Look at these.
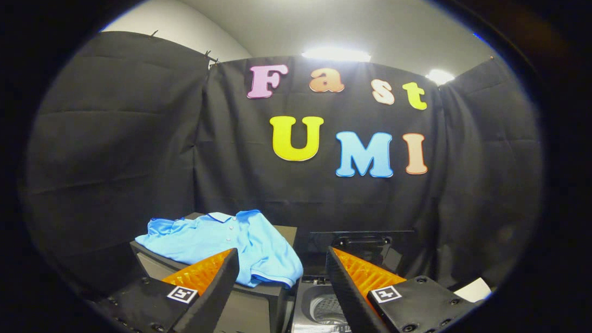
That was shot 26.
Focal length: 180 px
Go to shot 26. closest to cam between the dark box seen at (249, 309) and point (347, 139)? dark box seen at (249, 309)
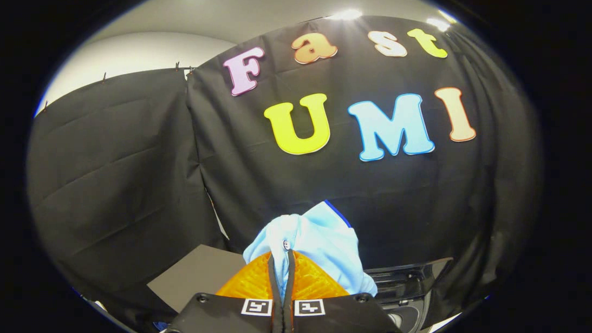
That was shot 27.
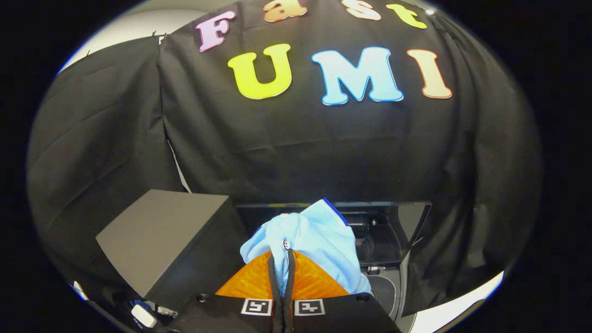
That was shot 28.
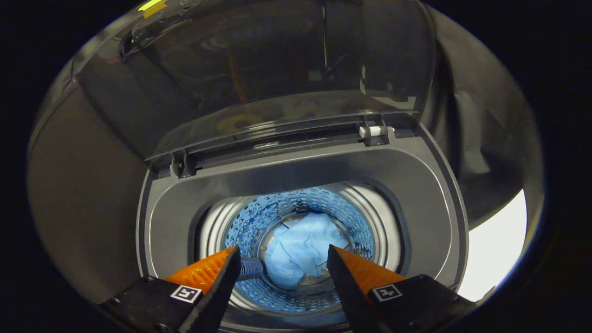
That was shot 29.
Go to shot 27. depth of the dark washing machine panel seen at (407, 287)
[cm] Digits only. 25.4
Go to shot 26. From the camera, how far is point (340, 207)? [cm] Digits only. 102.2
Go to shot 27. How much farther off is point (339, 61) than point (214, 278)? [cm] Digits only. 34.4
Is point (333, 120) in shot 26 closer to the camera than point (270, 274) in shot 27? no
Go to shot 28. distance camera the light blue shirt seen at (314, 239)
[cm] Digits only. 13.8
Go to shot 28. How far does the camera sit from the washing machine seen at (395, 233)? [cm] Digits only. 29.2
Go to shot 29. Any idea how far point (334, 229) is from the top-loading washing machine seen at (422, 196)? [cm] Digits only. 14.5
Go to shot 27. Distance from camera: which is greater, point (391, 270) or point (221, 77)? point (221, 77)
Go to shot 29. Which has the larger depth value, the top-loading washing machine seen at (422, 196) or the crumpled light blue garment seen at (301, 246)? crumpled light blue garment
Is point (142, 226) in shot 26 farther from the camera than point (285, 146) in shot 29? yes
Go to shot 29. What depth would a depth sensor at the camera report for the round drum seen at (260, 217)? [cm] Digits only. 27.0
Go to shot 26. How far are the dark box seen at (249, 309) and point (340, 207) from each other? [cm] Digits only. 88.2
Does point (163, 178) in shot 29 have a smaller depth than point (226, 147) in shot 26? yes
